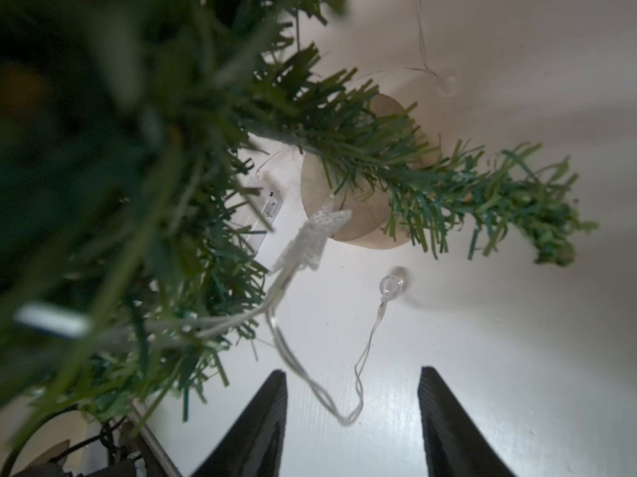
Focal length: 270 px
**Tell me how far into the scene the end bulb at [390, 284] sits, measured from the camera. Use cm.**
The range from the camera to the end bulb at [390, 284] is 19.8 cm.

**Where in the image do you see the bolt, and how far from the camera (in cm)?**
I don't see any bolt in this image.

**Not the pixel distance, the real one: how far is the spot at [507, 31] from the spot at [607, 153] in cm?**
The estimated distance from the spot at [607, 153] to the spot at [507, 31] is 10.2 cm.

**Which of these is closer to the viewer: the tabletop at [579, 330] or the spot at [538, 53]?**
The tabletop at [579, 330] and the spot at [538, 53] differ in depth, and the closer of them is the tabletop at [579, 330].

